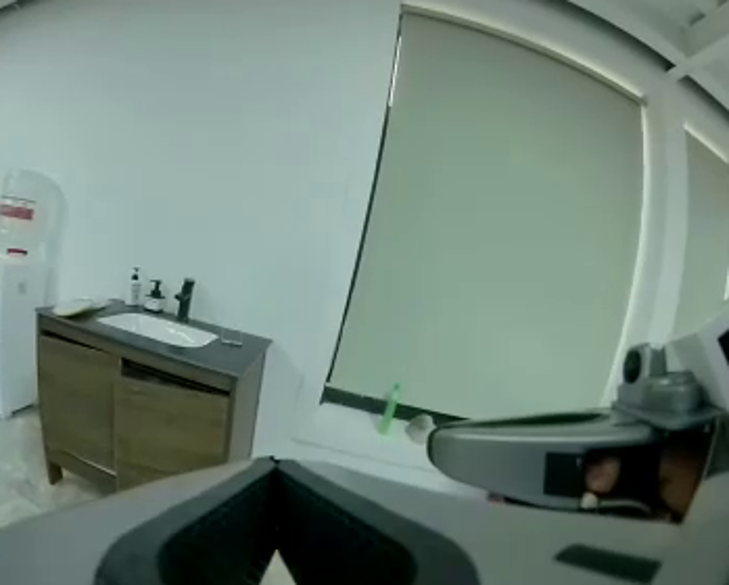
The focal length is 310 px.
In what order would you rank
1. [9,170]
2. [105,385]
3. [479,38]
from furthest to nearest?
[479,38] > [9,170] > [105,385]

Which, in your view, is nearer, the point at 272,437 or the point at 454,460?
the point at 454,460

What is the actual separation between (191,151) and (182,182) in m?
0.150

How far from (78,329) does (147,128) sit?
3.352 ft

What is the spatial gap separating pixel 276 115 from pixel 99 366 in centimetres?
121.7

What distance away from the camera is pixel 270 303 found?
1.270m

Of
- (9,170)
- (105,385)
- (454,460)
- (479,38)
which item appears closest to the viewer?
(454,460)

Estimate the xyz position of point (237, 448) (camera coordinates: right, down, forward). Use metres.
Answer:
(-0.409, 0.536, 0.937)

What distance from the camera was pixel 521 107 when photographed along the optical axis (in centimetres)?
152.1

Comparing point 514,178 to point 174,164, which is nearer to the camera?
point 174,164

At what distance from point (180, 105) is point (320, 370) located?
54.49 inches

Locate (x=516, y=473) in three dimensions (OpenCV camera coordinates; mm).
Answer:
(69, 75, 125)

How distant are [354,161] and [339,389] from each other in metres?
1.043

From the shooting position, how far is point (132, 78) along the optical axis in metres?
1.135

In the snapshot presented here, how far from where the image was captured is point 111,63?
1113mm

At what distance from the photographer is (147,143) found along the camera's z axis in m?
1.167

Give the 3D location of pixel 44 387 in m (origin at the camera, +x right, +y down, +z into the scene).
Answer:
(-1.117, 0.350, 0.728)

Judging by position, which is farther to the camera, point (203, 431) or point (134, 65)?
point (134, 65)

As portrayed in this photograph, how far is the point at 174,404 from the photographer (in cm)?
77.3

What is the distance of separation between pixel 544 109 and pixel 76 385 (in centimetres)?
244.3

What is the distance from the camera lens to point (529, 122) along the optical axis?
5.019 ft

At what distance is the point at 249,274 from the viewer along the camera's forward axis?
125.3cm

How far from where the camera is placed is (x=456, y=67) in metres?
1.470
